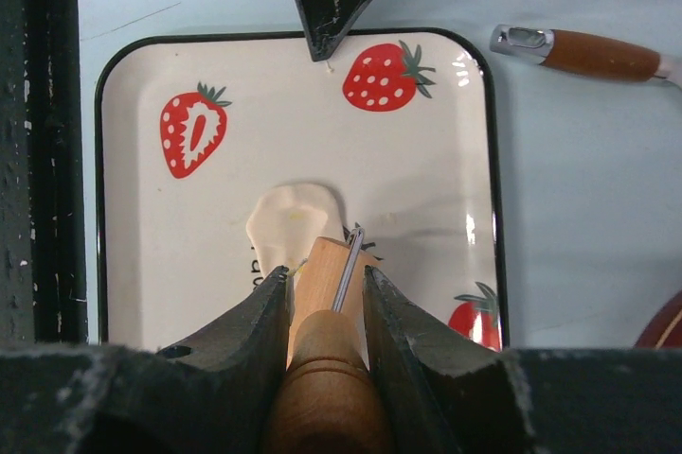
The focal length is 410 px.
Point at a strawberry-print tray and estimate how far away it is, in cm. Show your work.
Pixel: (232, 118)
Opposite edges: (98, 195), (497, 188)
Span in pixels = √((497 - 98)² + (195 - 188)²) = 399 px
Physical span ≈ 26.4 cm
Distance = focal length · physical span / span in pixels = 410 · 26.4 / 399 = 27.1 cm
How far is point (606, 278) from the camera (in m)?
0.285
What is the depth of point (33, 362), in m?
0.035
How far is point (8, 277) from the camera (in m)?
0.277
